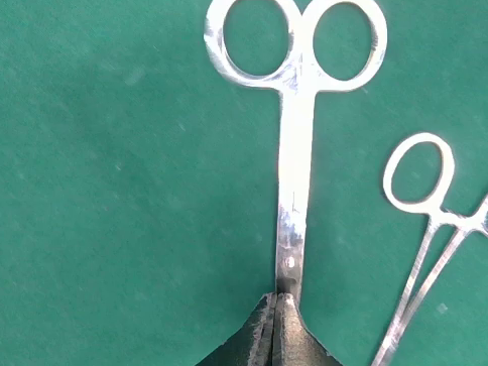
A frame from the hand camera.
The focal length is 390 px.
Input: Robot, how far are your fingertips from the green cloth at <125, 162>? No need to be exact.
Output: 7 centimetres away.
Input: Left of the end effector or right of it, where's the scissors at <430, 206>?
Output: right
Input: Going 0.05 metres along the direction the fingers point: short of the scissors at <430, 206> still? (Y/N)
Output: N
